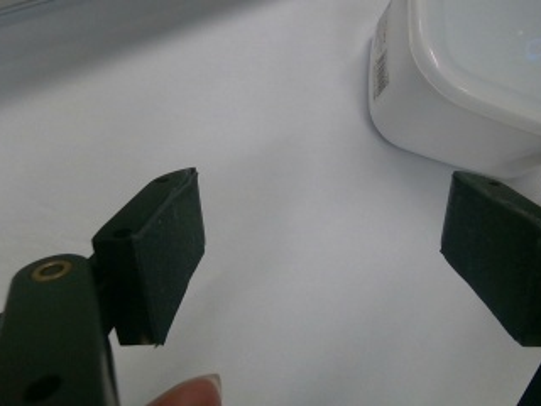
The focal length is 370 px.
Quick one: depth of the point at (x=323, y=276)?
7 inches
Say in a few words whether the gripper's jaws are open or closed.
Open, holding nothing
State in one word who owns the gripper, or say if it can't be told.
Unknown
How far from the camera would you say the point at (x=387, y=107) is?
8 inches
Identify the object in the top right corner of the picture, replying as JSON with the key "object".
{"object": "white container"}
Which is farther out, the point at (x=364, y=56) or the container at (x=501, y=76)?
The point at (x=364, y=56)
